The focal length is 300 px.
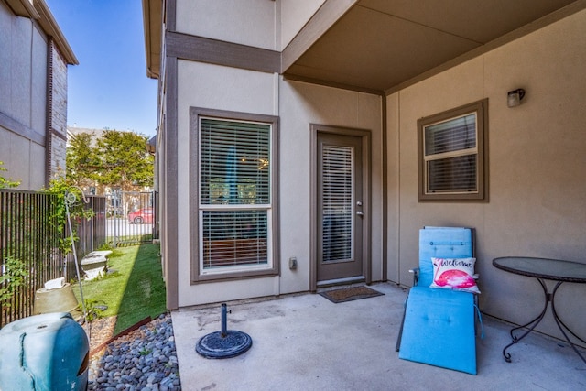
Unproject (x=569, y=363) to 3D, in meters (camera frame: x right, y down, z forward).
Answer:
(2.15, 1.30, 2.36)

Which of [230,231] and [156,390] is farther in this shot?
[230,231]

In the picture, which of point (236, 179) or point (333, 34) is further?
point (236, 179)

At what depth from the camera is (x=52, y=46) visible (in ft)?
28.3

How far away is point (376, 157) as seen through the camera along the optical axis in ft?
15.1

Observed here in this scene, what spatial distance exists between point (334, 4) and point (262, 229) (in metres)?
2.62

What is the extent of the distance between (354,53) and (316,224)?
2.18 m

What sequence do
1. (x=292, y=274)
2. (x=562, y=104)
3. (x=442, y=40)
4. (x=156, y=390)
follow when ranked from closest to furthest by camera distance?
1. (x=156, y=390)
2. (x=562, y=104)
3. (x=442, y=40)
4. (x=292, y=274)

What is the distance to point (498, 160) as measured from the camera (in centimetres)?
319

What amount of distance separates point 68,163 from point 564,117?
74.3 feet

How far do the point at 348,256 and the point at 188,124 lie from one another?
9.35ft

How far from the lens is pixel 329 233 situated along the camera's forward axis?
4371mm

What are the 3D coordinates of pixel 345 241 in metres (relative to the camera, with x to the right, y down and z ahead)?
(0.78, 0.68, 4.49)

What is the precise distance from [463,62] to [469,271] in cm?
238

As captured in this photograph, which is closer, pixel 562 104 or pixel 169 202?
pixel 562 104

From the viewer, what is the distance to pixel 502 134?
3160mm

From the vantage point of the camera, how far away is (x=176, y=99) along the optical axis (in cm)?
348

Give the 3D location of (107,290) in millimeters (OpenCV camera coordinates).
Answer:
(-2722, 1398, 4457)

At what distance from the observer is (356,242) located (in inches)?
178

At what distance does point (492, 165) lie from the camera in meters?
3.25

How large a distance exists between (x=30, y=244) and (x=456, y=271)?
15.1 ft

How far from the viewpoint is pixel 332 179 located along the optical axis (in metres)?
4.40

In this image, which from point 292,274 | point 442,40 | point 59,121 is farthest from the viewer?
point 59,121
